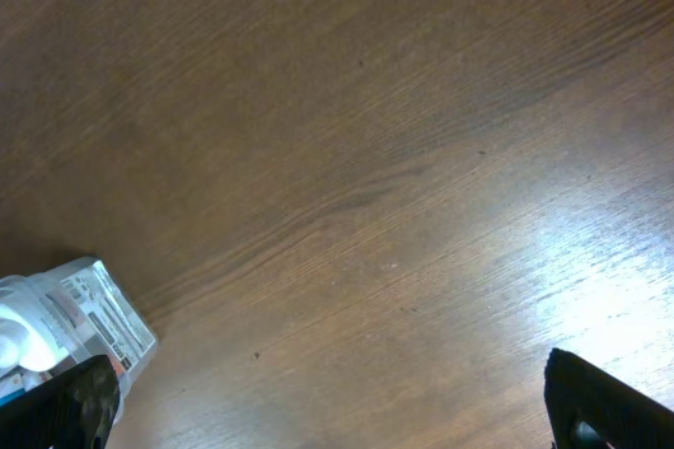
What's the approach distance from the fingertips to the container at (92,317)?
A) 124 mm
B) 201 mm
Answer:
B
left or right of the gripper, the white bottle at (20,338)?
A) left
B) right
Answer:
A
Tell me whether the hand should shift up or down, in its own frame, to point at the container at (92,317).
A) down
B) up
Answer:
A
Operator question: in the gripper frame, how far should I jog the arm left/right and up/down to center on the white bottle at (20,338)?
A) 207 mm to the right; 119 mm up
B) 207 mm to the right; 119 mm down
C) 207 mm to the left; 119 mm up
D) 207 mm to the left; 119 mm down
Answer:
D
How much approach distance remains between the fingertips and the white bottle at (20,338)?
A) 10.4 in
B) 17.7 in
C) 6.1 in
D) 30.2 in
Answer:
C
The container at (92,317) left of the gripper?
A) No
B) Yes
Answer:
B
